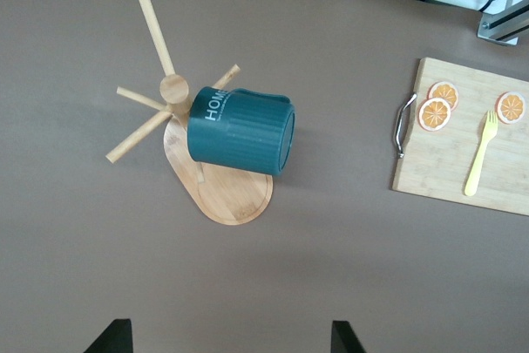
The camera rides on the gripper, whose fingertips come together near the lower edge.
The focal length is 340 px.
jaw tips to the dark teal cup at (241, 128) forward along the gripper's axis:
179 millimetres
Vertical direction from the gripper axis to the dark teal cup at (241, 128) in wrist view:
up
